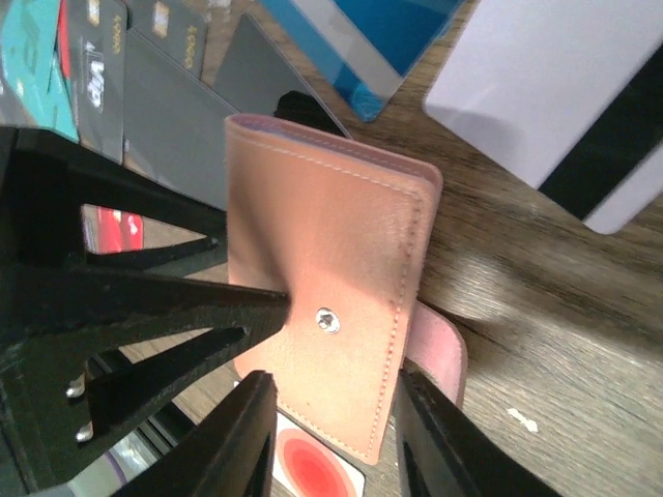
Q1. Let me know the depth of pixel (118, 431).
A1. Approximately 11.3cm.

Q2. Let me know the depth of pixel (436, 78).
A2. Approximately 10.1cm.

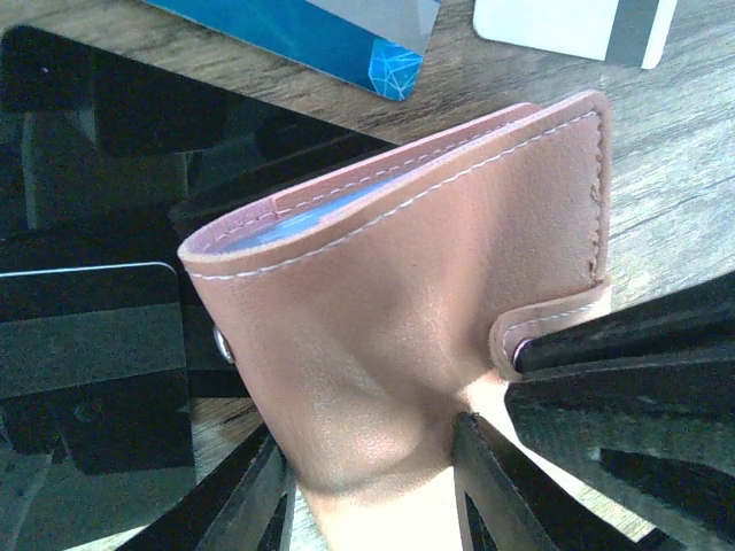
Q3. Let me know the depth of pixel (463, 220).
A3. Approximately 7.1cm.

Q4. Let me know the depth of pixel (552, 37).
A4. Approximately 8.8cm.

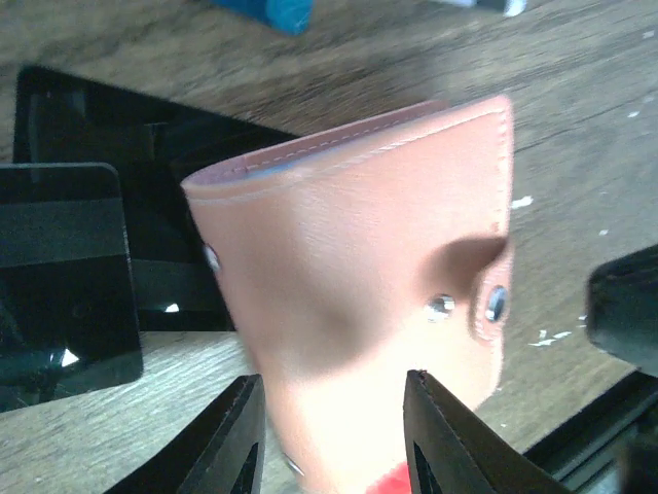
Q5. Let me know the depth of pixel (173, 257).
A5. Approximately 9.4cm.

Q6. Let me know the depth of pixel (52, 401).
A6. Approximately 9.4cm.

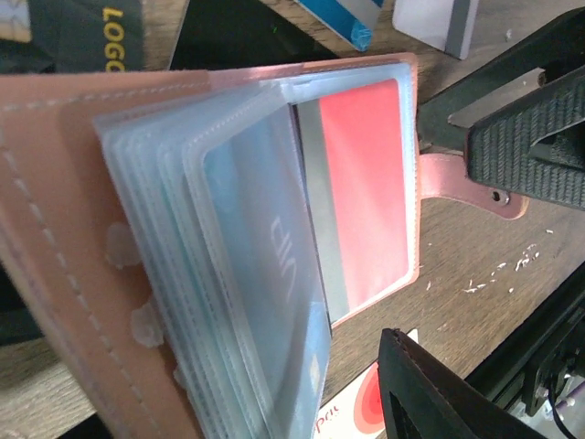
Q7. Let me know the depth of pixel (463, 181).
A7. Approximately 15.4cm.

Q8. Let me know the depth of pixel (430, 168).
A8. Approximately 16.0cm.

